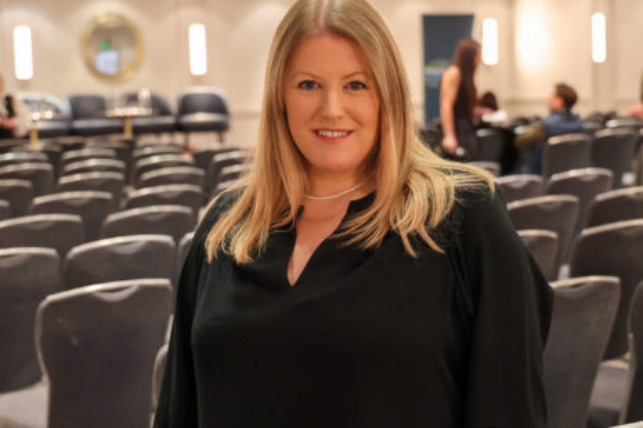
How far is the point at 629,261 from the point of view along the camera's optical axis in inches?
192

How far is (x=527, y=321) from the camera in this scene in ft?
5.74

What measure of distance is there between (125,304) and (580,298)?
1491 mm

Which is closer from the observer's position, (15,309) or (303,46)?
(303,46)

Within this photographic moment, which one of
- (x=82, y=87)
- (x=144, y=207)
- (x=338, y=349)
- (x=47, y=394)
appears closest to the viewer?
(x=338, y=349)

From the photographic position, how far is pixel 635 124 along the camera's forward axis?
12.4 metres

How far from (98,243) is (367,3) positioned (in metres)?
3.27

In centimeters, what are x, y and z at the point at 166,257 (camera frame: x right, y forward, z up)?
(-67, 513, -19)

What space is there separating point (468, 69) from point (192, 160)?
265 centimetres

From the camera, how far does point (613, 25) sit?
68.3 feet

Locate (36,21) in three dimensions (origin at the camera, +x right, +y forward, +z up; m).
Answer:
(-4.79, 19.82, 3.24)

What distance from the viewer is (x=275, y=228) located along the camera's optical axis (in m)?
1.93

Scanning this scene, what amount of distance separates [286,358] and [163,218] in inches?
176

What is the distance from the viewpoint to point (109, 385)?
157 inches

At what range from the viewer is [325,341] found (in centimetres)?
173

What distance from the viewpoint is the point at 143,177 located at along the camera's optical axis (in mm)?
8534

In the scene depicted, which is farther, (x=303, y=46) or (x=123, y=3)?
(x=123, y=3)

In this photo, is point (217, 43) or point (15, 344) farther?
point (217, 43)

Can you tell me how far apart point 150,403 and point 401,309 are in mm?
2569

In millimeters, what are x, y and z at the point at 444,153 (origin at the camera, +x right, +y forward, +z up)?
(1001, 9605, 489)

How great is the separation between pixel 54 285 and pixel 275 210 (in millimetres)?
2987

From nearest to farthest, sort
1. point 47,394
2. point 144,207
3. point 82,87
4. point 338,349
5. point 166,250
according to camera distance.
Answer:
point 338,349 < point 47,394 < point 166,250 < point 144,207 < point 82,87

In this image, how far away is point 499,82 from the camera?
74.6ft
